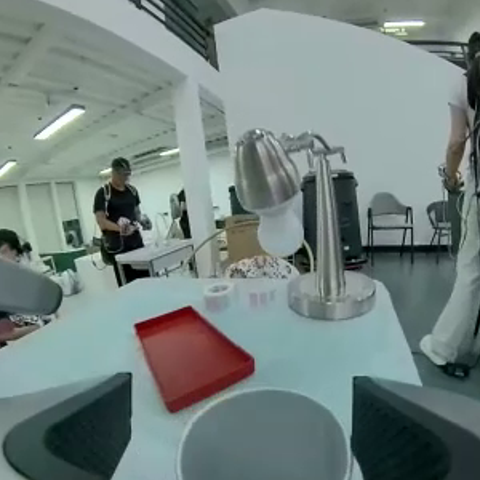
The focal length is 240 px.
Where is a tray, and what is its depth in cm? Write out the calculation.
Location: (191, 359)
Endpoints: (151, 370), (224, 337)
Span in the image = sqrt((224 - 151)^2 + (370 - 337)^2) = 80 px
Actual span ≈ 10.3 cm
Distance from the camera = focal length * actual span / span in the image = 240 * 10.3 / 80 = 30.9 cm
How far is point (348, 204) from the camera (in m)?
2.222
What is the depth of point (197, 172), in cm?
261.3
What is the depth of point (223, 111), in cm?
352.3
